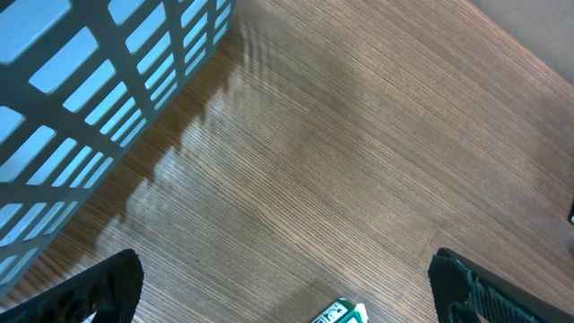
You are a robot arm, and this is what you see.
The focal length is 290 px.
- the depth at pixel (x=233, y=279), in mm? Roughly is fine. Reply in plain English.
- 256 mm.
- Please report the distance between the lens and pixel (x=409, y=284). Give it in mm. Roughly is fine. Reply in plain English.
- Somewhere near 286 mm.
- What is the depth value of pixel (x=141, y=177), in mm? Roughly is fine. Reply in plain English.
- It's about 257 mm away.
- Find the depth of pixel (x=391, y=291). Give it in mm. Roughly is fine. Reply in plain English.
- That's 281 mm.
